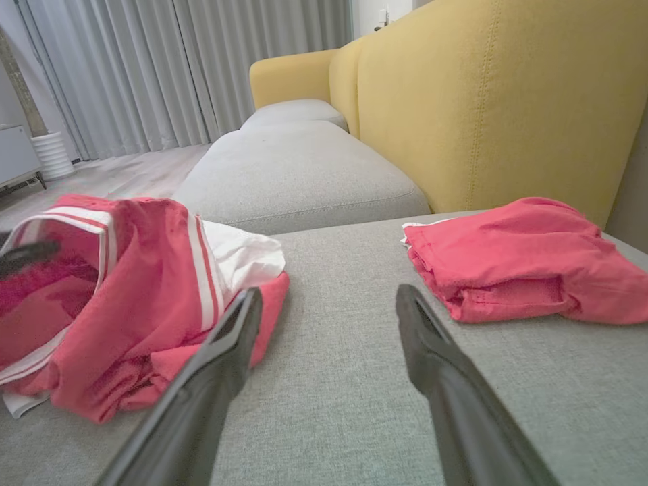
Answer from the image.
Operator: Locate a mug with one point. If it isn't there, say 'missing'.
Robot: missing
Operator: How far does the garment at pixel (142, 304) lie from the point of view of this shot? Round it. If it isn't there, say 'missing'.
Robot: 0.22 m.
